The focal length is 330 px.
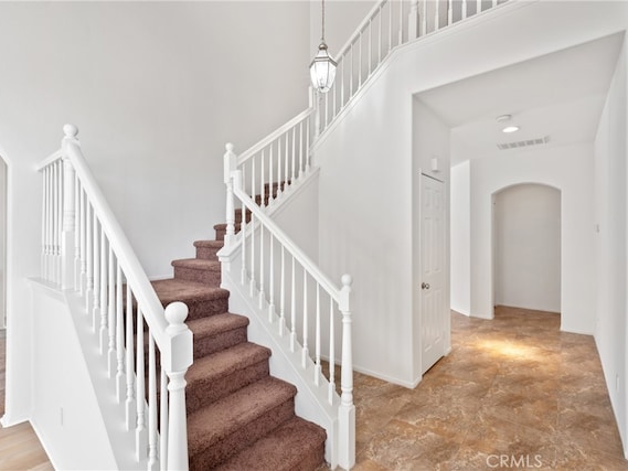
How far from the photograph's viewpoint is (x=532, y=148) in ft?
16.9

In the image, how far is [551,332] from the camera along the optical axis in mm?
4834

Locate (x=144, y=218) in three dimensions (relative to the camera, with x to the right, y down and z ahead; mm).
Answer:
(-1741, -170, 3404)

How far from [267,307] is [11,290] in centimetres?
196

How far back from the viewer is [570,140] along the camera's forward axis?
4644 mm

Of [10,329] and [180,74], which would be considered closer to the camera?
[10,329]

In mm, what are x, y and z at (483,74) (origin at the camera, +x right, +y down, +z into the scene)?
(1405, -1332, 2701)

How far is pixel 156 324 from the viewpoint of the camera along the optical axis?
4.23 ft

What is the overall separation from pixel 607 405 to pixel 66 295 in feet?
13.8

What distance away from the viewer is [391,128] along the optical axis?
10.8ft

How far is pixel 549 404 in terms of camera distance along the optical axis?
111 inches

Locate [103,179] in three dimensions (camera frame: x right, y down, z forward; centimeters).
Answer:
(-197, -53, 310)

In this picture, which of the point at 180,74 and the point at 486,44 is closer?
the point at 486,44

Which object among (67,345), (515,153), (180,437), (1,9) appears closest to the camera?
(180,437)

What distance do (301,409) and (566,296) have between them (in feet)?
15.5

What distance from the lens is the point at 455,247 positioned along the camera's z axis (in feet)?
19.9

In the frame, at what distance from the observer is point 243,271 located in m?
2.79

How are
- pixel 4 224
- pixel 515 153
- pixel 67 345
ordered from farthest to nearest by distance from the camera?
pixel 515 153
pixel 4 224
pixel 67 345

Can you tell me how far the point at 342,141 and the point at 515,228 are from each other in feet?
15.0

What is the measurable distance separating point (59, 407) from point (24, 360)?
85cm

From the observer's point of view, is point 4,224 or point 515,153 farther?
point 515,153

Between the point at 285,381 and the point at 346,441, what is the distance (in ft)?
1.87

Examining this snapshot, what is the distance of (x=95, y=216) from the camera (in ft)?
5.92
